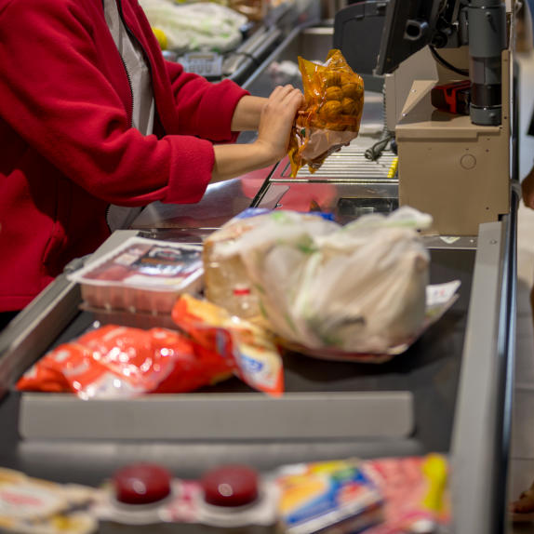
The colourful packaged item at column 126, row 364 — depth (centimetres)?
155.7 centimetres.

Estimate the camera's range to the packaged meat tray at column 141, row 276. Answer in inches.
67.9 inches.

